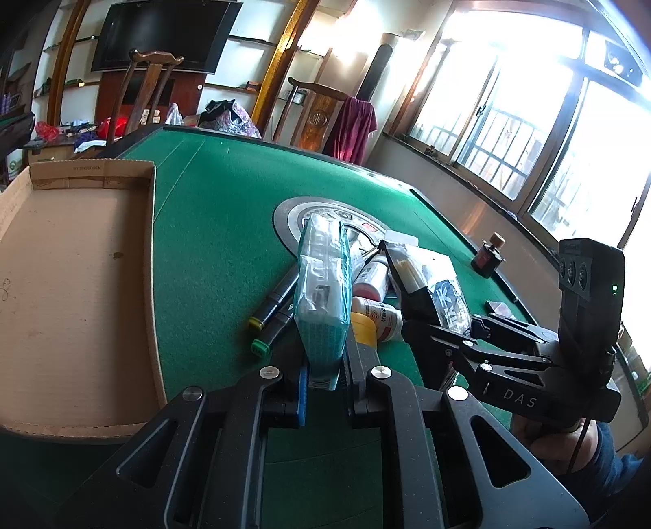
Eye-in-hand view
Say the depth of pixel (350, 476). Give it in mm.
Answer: 117 millimetres
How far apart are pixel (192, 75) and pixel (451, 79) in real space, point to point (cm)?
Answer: 213.9 centimetres
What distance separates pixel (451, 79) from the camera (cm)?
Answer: 143.3 centimetres
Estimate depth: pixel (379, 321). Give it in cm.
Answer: 18.6 centimetres
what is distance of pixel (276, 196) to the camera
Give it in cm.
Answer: 37.5 centimetres
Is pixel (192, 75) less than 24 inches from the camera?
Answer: no
